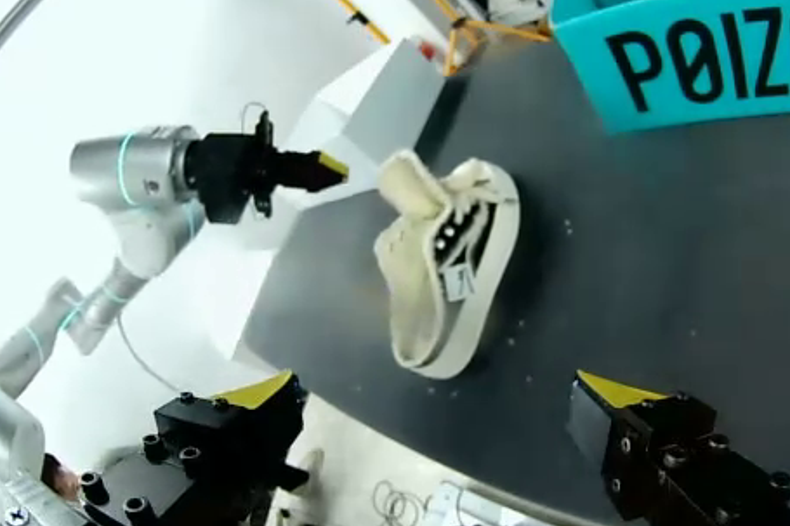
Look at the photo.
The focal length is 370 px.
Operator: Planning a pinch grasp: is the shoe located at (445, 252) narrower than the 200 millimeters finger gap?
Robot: yep
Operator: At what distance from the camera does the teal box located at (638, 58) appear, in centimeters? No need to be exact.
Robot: 28 centimeters
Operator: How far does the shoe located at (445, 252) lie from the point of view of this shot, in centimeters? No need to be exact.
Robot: 36 centimeters
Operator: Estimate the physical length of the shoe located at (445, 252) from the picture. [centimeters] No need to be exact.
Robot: 21 centimeters
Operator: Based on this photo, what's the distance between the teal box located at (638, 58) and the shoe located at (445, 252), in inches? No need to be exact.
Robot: 11 inches
